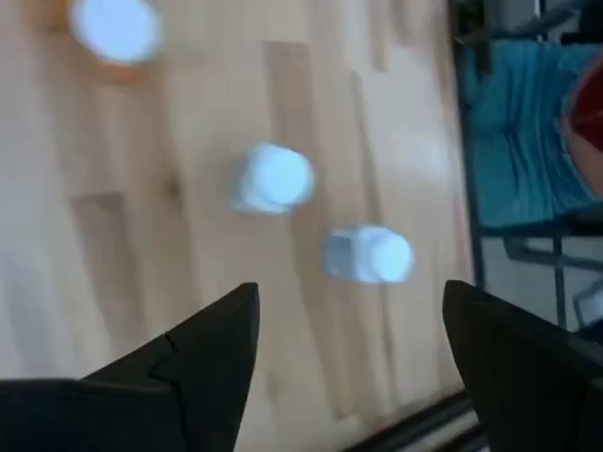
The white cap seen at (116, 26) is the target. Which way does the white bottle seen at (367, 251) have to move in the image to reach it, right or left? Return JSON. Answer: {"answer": "left"}
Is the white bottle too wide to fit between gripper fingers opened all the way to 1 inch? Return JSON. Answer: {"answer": true}
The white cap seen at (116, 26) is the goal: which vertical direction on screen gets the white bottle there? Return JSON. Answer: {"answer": "up"}
